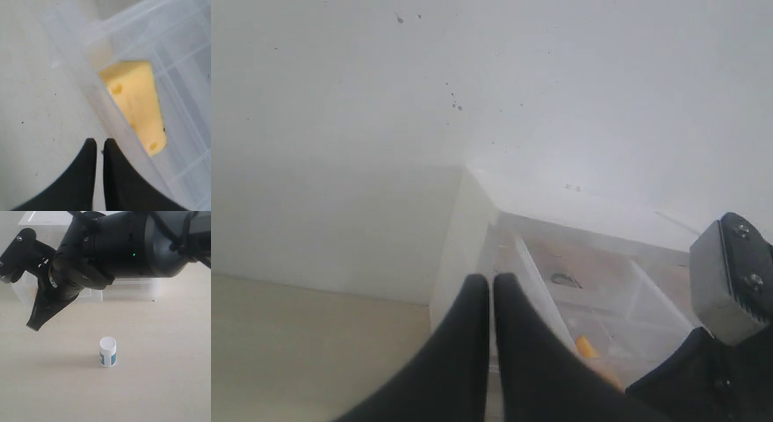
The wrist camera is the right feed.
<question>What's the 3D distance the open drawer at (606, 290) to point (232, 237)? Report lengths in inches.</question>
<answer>The distance is about 20 in.</answer>
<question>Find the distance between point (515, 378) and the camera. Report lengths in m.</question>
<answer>About 0.07 m.</answer>
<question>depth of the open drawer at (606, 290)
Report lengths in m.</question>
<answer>0.47 m or so.</answer>
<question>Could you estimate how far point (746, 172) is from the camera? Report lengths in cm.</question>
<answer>Maybe 70 cm.</answer>
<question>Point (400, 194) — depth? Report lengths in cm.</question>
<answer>The depth is 63 cm.</answer>
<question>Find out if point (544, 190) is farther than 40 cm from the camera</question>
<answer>yep</answer>
